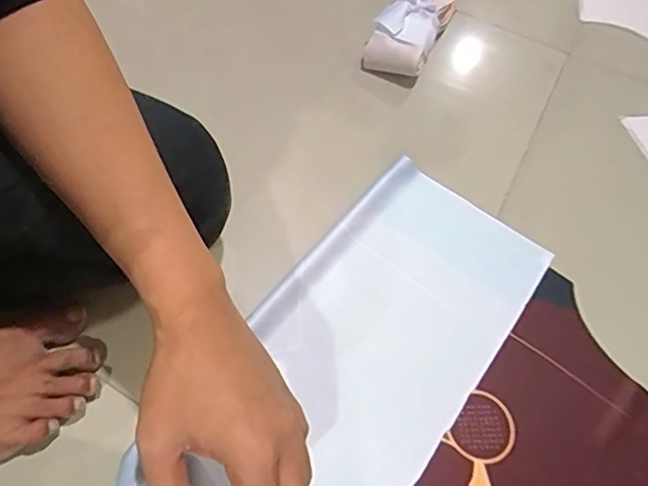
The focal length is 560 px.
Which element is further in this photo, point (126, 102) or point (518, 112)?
point (518, 112)

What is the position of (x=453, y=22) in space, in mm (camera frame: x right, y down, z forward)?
(165, -288, 732)

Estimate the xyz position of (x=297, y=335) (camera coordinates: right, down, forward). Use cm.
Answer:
(-2.6, 8.2, 51.1)

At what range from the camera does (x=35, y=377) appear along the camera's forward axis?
17.10 inches

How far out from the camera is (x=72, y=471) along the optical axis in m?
0.441

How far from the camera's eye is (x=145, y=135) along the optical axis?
362 millimetres

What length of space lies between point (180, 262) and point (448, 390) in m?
0.273

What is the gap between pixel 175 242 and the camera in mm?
343

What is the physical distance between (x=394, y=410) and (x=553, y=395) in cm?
13.4

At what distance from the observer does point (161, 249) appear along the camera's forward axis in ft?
1.099

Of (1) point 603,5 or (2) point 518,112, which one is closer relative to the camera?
(2) point 518,112

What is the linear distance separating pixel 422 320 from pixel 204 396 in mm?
259

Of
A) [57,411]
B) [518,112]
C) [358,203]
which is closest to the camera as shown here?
[57,411]

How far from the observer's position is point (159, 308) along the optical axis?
1.084 ft

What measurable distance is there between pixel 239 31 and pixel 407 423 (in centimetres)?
48.3

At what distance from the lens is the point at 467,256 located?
56.0 centimetres

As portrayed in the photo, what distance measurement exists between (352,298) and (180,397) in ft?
0.782

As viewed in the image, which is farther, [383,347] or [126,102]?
[383,347]

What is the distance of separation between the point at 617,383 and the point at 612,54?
41.6cm

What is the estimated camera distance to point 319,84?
65.5 cm

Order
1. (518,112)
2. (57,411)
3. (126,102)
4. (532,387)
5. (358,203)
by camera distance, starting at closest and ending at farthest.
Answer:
1. (126,102)
2. (57,411)
3. (532,387)
4. (358,203)
5. (518,112)

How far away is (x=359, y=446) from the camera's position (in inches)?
18.56

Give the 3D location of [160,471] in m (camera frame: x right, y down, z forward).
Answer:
(-0.094, 0.129, 0.320)
